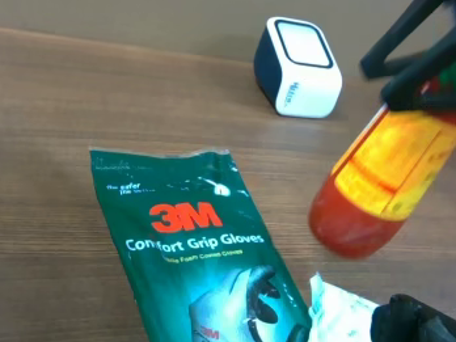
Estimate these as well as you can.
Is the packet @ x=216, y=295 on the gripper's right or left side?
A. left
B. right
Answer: B.
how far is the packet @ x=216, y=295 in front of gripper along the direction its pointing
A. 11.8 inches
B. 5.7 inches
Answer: B.
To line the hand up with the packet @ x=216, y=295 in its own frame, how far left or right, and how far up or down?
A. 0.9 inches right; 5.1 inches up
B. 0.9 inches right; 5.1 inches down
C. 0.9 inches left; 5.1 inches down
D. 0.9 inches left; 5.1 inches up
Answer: B.
